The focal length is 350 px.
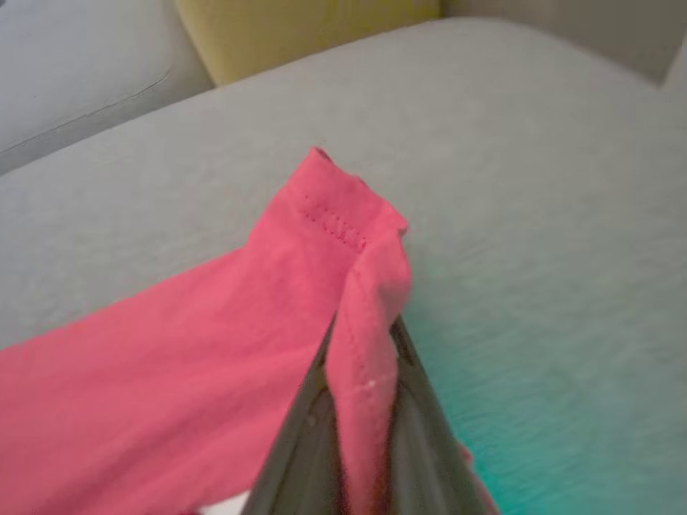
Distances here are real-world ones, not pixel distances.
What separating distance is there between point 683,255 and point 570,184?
0.187 ft

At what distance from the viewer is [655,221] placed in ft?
0.479

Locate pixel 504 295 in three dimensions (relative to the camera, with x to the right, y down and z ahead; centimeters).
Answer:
(6.5, 1.5, 13.7)

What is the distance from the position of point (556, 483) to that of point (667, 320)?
7.3cm

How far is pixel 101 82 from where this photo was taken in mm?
480

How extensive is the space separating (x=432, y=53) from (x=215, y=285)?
25.4cm

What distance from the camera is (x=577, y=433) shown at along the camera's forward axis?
10.3 cm

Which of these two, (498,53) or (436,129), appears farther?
(498,53)

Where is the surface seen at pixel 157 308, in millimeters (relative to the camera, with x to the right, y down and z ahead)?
(-82, 23, 158)

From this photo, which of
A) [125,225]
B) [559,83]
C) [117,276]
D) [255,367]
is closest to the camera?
[255,367]

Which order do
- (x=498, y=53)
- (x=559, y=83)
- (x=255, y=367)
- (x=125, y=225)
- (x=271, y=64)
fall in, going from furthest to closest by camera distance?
(x=271, y=64)
(x=498, y=53)
(x=559, y=83)
(x=125, y=225)
(x=255, y=367)

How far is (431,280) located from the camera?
0.485ft

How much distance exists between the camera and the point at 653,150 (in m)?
0.175

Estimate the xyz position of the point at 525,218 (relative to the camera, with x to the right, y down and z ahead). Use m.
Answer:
(0.084, -0.018, 0.160)

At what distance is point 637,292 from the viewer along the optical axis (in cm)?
12.7

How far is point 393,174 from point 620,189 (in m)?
0.110

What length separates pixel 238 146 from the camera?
0.789 feet

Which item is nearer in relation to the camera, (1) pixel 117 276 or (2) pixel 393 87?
(1) pixel 117 276

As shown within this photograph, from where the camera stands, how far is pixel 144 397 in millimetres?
131

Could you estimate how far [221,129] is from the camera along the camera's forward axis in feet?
0.856

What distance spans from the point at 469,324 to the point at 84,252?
200mm

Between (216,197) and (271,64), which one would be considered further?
(271,64)

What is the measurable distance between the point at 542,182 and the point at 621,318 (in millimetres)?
79
